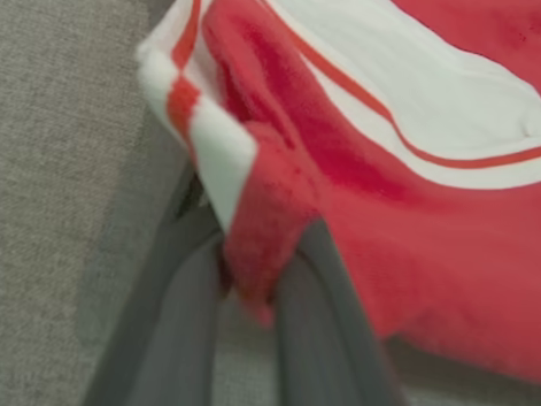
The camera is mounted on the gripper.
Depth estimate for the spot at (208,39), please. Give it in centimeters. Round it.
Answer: Around 14 cm
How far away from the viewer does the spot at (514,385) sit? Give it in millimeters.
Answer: Around 173 mm
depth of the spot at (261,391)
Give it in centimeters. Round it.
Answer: Around 14 cm
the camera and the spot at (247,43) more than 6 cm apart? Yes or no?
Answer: Yes
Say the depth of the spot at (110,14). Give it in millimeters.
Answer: Around 171 mm
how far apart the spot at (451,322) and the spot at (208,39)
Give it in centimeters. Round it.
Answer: Around 10 cm
